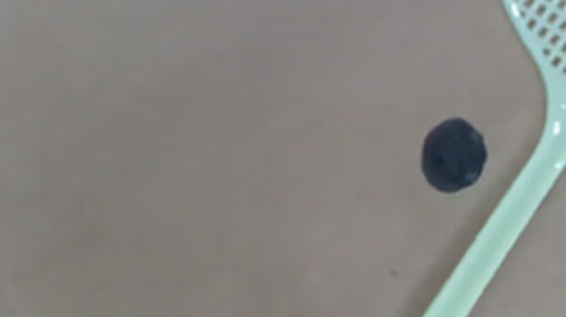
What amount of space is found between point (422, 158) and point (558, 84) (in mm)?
48

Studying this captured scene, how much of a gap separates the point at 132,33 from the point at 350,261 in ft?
0.316

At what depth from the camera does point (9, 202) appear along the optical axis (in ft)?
1.004

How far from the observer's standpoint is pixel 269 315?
30.7 centimetres

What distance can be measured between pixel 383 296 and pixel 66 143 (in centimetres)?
10.8

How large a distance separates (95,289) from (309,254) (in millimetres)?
67

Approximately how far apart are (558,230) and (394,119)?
6.2 cm

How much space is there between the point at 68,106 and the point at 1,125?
2.1cm

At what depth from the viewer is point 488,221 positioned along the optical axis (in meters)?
0.304

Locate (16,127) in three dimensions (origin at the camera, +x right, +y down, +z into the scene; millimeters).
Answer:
(-81, -9, 306)

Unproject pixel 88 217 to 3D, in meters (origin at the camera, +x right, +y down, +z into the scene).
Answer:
(-0.060, 0.018, 0.307)

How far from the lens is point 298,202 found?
30.5 cm

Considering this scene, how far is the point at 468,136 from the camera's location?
30.4 cm

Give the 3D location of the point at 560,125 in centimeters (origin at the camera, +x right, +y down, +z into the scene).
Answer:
(8.6, -1.0, 30.3)

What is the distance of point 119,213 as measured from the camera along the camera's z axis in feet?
1.005

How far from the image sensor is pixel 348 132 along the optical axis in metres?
0.304

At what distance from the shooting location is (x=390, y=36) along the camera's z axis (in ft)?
0.994

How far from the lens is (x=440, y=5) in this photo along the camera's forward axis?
0.303 m
